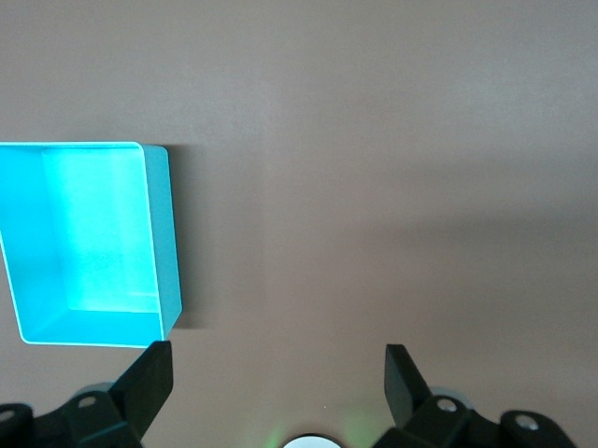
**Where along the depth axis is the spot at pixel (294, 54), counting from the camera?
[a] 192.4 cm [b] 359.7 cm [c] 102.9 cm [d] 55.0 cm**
[d] 55.0 cm

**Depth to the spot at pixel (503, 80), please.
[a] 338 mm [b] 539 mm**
[b] 539 mm

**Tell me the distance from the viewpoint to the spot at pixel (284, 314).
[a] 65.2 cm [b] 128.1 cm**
[a] 65.2 cm

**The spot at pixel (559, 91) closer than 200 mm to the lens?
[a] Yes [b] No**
[b] No

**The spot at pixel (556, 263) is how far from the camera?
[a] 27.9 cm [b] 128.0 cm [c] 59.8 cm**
[c] 59.8 cm

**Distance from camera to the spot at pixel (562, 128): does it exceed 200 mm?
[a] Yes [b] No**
[a] Yes

